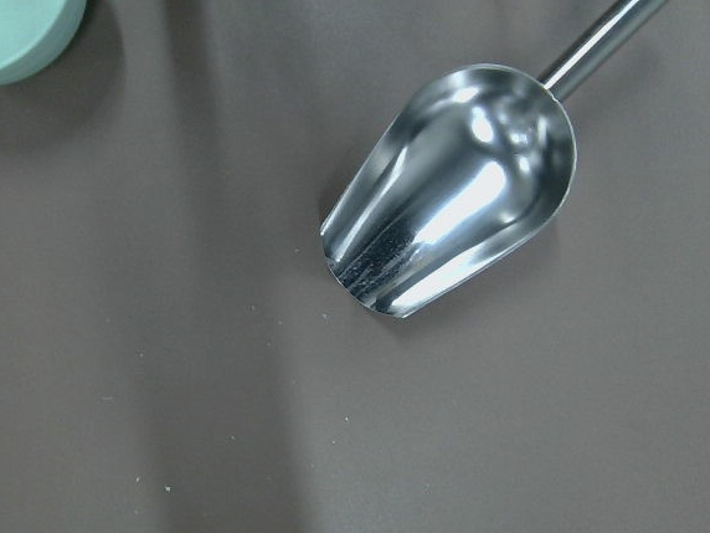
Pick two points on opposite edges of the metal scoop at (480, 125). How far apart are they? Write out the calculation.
Real span ≈ 9.2 cm
Edge pixels: (428, 84), (566, 193)
Span in pixels = √((566 − 428)² + (193 − 84)²) = 176 px
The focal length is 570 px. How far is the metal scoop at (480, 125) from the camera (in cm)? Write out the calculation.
Depth = focal length × real span / span in pixels = 570 × 9.2 / 176 = 29.8 cm
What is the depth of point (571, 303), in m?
0.34
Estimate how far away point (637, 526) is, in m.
0.33
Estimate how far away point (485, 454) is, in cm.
33.9
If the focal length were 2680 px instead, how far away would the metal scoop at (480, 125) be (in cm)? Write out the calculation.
Depth = focal length × real span / span in pixels = 2680 × 9.2 / 176 = 140.1 cm
